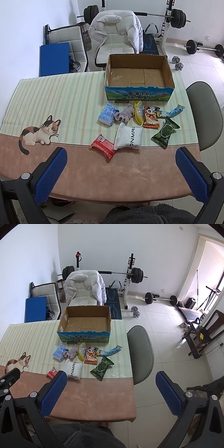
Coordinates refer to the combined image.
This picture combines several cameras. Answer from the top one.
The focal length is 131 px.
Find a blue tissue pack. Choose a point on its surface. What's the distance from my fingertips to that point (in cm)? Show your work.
Where the fingertips would meet: at (120, 142), depth ≈ 13.1 cm
Blue tissue pack: at (106, 113), depth ≈ 60.3 cm
Ahead = object depth − fingertip depth = 60.3 − 13.1 = 47.2 cm
Right of the fingertips ≈ -6.4 cm
Down from the fingertips ≈ -1.0 cm
Distance = √(ahead² + right² + down²) = √(47.2² + (-6.4)² + (-1.0)²) = 47.6 cm
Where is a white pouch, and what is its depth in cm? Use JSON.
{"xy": [129, 136], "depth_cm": 54.9}
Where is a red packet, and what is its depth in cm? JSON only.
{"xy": [103, 148], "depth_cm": 52.9}
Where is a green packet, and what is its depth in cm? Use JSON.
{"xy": [165, 135], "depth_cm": 56.3}
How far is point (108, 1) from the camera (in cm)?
159.9
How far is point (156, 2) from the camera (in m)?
1.564
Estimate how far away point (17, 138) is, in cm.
56.4
